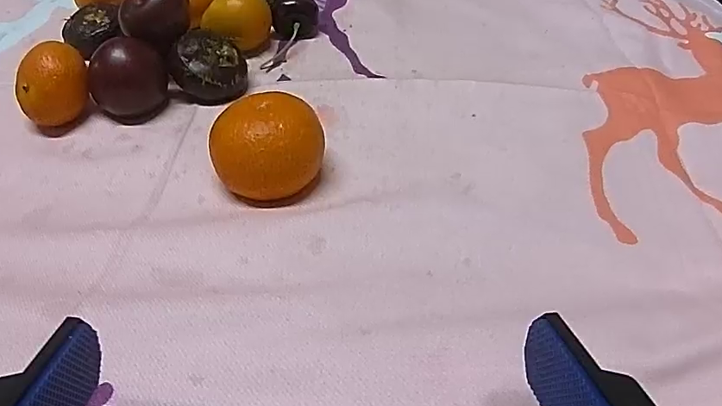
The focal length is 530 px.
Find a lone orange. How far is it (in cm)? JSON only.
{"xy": [267, 147], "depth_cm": 19.6}
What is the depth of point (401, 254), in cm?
18.6
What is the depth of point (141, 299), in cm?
16.7
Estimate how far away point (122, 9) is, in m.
0.257
